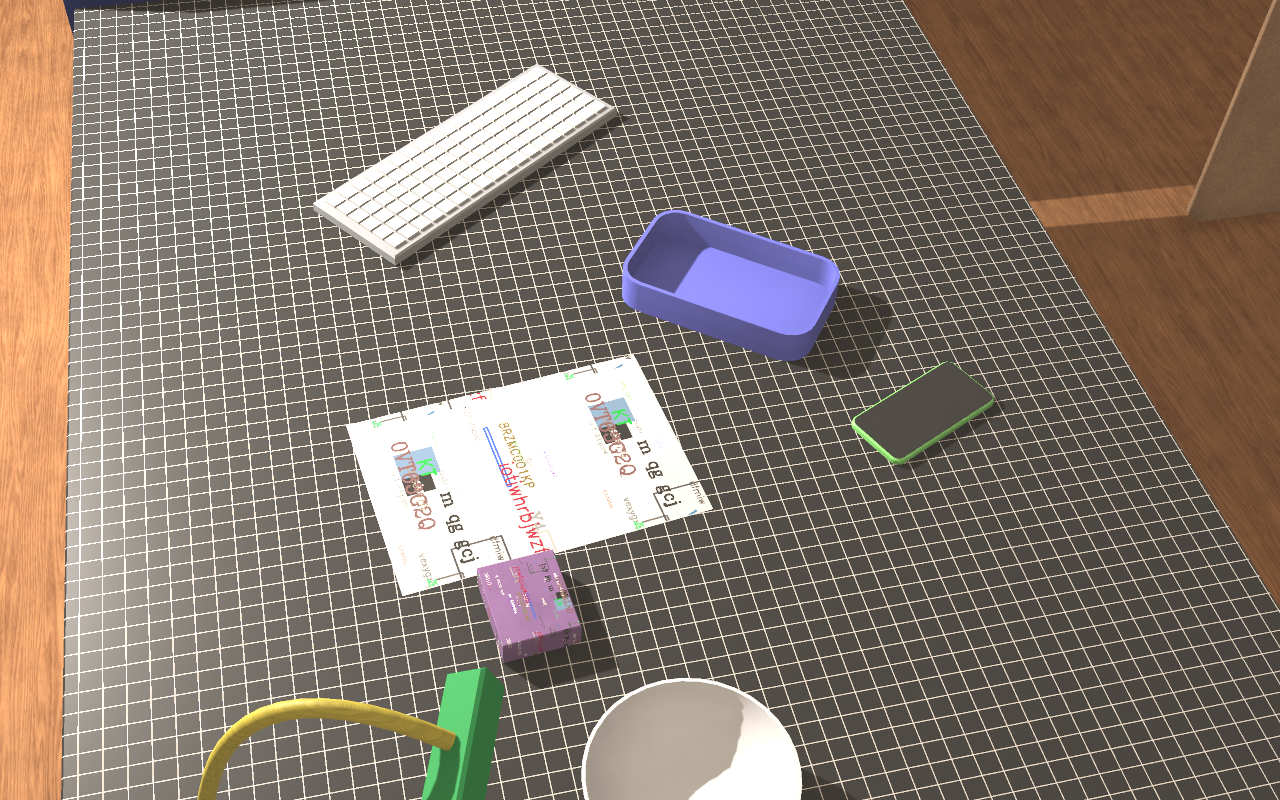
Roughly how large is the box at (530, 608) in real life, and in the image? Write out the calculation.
True span ≈ 8.8 cm
Edge pixels: (514, 559), (544, 651)
Span in pixels = √((544 − 514)² + (651 − 559)²) = 97 px
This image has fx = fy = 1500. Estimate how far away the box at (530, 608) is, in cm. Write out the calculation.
Distance from the camera = focal length × true span / span in pixels = 1500 × 8.8 / 97 = 136.1 cm
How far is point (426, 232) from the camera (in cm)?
161.7
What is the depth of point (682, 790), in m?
1.202
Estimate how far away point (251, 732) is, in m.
0.795
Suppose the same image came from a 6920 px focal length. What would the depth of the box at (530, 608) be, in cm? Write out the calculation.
Distance from the camera = focal length × true span / span in pixels = 6920 × 8.8 / 97 = 627.8 cm
